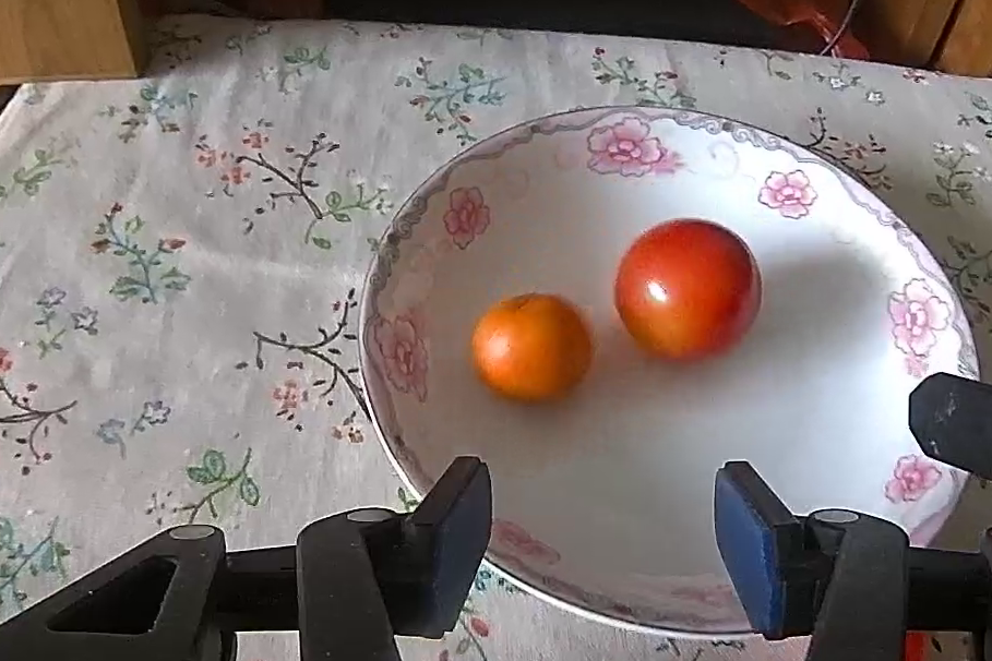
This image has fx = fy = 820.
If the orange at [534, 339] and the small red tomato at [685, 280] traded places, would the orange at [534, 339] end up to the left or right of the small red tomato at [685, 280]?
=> right
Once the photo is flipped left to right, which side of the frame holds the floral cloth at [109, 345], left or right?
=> right
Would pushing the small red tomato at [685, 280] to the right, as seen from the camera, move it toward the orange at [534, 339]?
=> no
